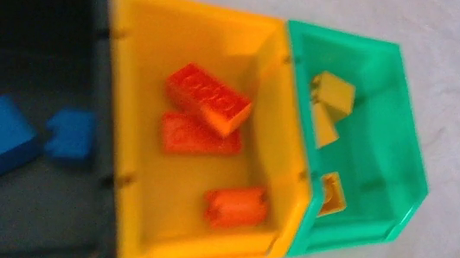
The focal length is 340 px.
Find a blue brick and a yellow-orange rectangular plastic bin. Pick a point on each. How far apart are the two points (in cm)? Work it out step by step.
Blue brick: at (72, 127), depth: about 22.1 cm
Yellow-orange rectangular plastic bin: at (162, 33), depth: about 23.7 cm
Offset across the image: about 8.7 cm
Depth offset = 23.7 - 22.1 = 1.6 cm
Distance = sqrt(offset across the image^2 + depth offset^2) = sqrt(8.7^2 + 1.6^2) = 8.8 cm
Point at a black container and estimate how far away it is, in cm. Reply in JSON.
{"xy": [56, 209], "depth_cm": 23.5}
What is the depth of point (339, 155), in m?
0.351
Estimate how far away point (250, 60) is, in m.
0.286
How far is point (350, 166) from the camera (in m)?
0.355
